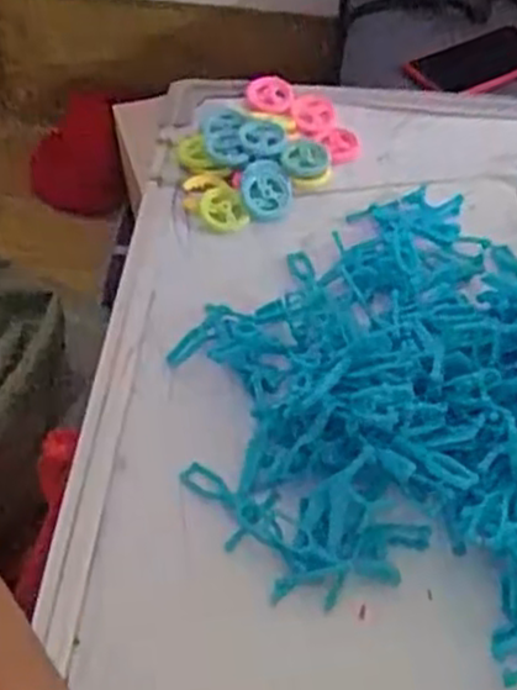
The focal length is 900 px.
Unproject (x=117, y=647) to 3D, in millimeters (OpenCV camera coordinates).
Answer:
(-57, 123, 379)

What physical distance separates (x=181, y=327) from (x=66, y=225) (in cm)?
88.6

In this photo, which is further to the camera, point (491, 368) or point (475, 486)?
point (491, 368)

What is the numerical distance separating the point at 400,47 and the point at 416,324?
2.370 ft

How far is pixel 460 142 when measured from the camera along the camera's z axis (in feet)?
1.791

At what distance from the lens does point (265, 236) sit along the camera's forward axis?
0.499 metres

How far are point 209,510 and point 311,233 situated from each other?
0.178 m

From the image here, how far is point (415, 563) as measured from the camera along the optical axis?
0.373 metres

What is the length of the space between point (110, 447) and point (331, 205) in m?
0.193

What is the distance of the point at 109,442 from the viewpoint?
42.2 cm

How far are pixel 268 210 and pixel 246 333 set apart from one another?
0.102m

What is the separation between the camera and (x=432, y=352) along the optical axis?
41.6 centimetres

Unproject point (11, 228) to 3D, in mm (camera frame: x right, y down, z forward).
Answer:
(-363, -171, 1339)

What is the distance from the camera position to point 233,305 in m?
0.454

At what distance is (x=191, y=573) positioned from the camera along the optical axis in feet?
1.260

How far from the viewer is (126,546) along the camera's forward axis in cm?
39.4

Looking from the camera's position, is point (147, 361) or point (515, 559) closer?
point (515, 559)

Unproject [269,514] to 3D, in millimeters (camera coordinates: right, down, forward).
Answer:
(5, 71, 385)

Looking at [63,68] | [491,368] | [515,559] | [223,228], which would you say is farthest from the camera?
[63,68]

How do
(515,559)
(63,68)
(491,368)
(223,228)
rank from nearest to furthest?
(515,559) < (491,368) < (223,228) < (63,68)

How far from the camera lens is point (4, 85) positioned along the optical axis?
4.625 feet

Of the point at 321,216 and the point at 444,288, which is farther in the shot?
the point at 321,216

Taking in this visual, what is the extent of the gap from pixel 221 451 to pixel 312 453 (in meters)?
0.045
